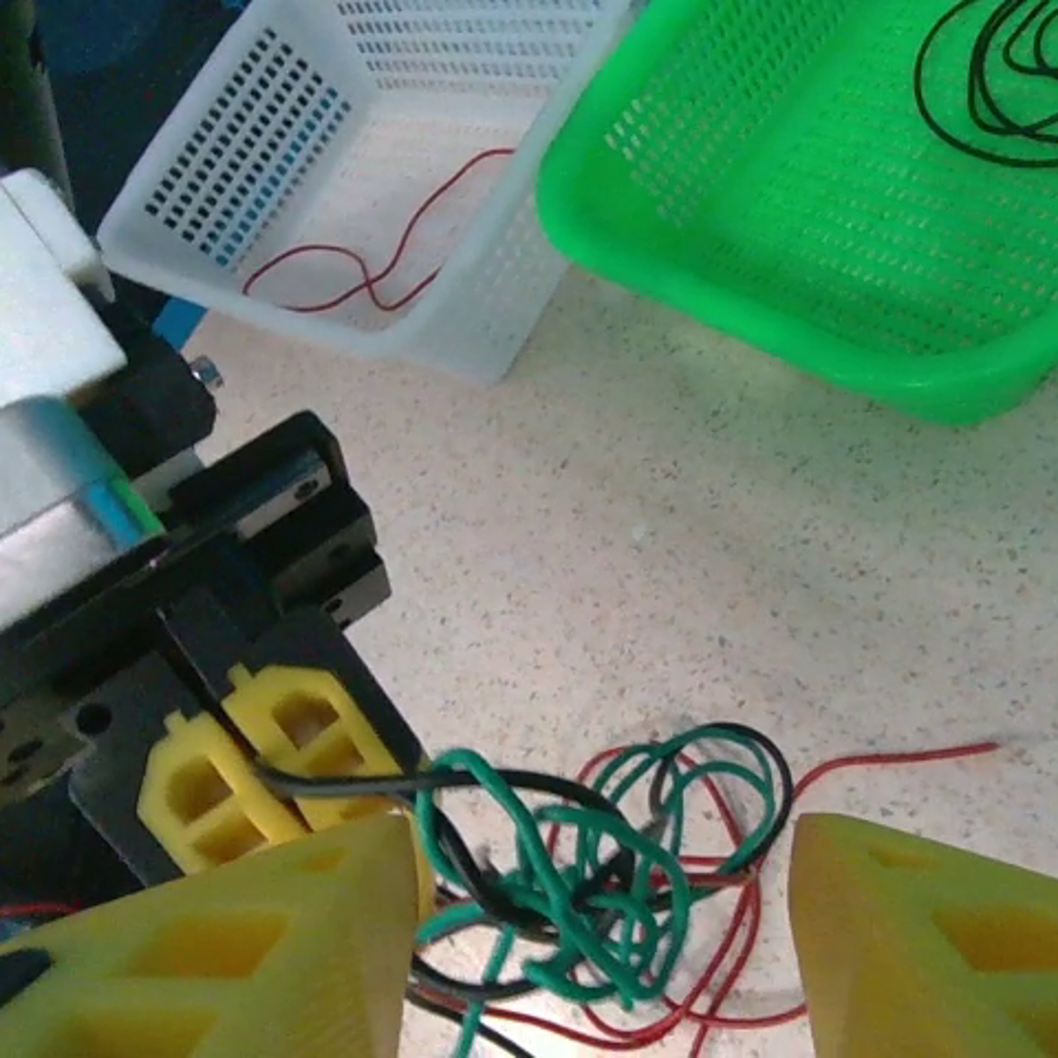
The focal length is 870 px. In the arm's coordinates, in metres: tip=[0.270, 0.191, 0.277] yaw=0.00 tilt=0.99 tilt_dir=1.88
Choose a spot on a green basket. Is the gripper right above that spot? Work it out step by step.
Green basket: pixel (746, 170)
Where the gripper would land: (920, 931)
Gap right in the picture ≈ -0.023 m
Gap up in the picture ≈ 0.375 m
Picture right, in the arm's axes = (cos(yaw), sin(yaw)) = (cos(0.00), sin(0.00)) = (1.000, 0.000)
Picture up, in the arm's axes = (-sin(yaw), cos(yaw)) = (0.000, 1.000)
Move = gap right × picture right + gap up × picture up = -0.023 × (1.000, 0.000) + 0.375 × (0.000, 1.000) = (-0.023, 0.375) m
New position = tip + move = (0.270, 0.191) + (-0.023, 0.375) = (0.247, 0.566) m
Length of the move = √((-0.023)² + 0.375²) = 0.376 m
Lined up (within 0.02 m)? 0.376 ≥ 0.02, so no
